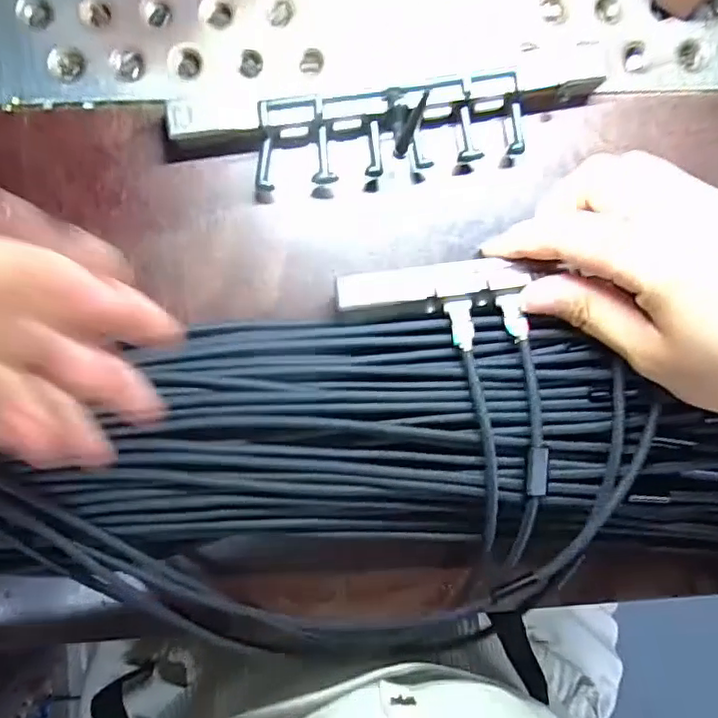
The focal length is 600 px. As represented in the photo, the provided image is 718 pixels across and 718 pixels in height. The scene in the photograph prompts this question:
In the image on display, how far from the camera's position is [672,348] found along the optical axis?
8.17 inches

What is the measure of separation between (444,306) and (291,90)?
0.374 feet

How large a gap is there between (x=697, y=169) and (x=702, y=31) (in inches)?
2.39

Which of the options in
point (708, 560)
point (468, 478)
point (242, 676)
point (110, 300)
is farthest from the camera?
point (242, 676)

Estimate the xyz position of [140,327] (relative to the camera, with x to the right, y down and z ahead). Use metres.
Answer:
(-0.069, -0.010, 0.190)

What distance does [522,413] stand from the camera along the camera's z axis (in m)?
0.24

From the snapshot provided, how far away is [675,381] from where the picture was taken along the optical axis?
21.6 centimetres

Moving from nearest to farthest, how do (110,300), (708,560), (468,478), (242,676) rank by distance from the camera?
(110,300)
(468,478)
(708,560)
(242,676)

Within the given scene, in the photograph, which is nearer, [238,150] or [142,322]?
[142,322]

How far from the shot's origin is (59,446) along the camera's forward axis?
0.619 feet

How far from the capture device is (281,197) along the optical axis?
0.26 meters

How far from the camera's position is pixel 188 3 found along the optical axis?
25.2 centimetres

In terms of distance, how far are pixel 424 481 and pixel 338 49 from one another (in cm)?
18.8

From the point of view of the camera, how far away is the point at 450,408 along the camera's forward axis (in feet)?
0.80

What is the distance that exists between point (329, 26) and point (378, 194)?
0.07m

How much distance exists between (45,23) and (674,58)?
27.2cm

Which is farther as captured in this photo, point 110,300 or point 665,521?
point 665,521

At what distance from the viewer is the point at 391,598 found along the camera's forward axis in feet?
0.89

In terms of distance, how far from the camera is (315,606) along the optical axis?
0.27 metres

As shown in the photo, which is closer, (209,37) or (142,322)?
(142,322)

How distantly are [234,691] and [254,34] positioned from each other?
1.157 feet

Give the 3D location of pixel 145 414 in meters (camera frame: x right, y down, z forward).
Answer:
(-0.073, 0.019, 0.206)

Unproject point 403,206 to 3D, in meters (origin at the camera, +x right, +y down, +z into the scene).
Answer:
(0.020, -0.068, 0.267)
